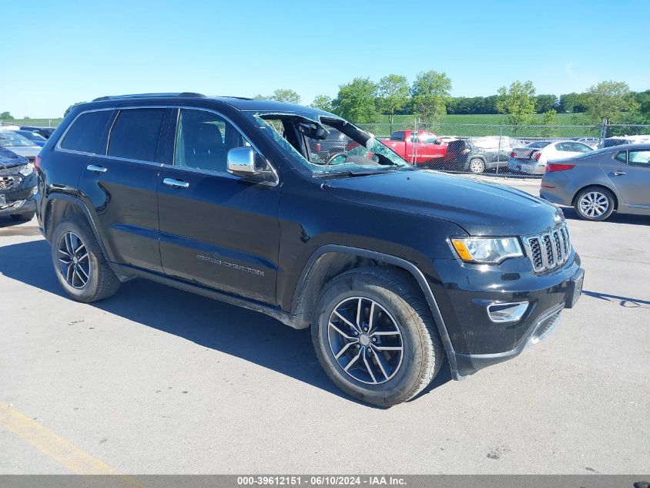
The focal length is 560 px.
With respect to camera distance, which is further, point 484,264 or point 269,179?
point 269,179

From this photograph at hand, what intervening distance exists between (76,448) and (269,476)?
3.58 feet

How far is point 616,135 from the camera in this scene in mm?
29443

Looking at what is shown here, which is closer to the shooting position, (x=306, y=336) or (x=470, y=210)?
(x=470, y=210)

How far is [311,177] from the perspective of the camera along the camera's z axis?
3.71m

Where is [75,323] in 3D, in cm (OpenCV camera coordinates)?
(-216, 69, 486)

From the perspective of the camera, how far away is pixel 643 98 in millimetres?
71785

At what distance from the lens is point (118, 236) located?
478cm

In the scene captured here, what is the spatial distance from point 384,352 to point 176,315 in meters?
2.36

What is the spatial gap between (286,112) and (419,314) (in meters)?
2.12

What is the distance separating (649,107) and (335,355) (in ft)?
203

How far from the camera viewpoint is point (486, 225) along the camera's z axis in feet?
10.5

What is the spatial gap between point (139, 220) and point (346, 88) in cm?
6662

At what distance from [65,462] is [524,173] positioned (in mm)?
19329

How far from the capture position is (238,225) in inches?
154

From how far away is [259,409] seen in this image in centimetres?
347

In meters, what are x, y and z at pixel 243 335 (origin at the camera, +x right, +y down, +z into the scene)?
(-0.67, 0.76, 4.65)

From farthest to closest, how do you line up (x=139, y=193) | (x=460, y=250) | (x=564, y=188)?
(x=564, y=188) → (x=139, y=193) → (x=460, y=250)

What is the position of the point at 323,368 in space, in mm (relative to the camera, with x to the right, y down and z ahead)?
(-13, 855, 3848)

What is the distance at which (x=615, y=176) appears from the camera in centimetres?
1007

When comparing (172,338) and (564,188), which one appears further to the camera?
(564,188)

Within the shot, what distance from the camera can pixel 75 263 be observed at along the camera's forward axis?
17.2 feet

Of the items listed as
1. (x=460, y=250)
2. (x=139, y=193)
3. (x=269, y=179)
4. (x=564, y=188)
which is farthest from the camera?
(x=564, y=188)
